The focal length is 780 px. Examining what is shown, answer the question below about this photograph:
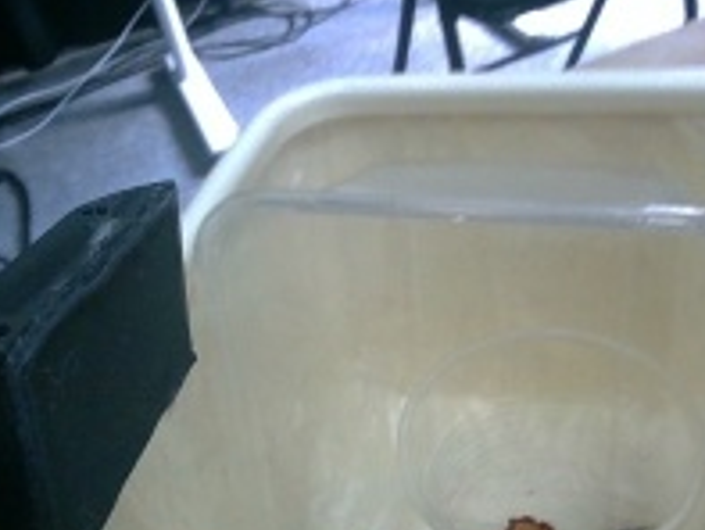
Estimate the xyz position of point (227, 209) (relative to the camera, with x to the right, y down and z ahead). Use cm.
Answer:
(-3.2, -1.5, 20.3)

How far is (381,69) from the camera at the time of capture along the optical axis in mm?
1724

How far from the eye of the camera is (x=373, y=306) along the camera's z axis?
0.780 ft

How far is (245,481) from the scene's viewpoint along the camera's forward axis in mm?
214

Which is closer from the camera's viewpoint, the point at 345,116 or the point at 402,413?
the point at 345,116

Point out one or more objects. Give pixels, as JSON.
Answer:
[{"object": "clear cup", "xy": [552, 467]}]

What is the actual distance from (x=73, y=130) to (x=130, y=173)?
0.893ft

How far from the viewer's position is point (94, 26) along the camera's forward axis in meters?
1.985

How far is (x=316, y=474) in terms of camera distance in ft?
0.829

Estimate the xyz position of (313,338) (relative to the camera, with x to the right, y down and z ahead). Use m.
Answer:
(-0.011, 0.021, 0.234)

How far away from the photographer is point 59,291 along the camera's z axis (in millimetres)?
76

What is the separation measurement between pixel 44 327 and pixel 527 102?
168 mm

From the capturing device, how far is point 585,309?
22.6 cm

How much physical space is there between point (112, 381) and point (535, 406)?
19.4 cm

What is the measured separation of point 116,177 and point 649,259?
1519 millimetres

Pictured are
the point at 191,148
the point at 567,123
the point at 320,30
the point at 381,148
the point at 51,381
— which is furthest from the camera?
the point at 320,30

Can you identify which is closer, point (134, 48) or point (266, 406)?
point (266, 406)

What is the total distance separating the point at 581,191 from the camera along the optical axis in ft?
0.700
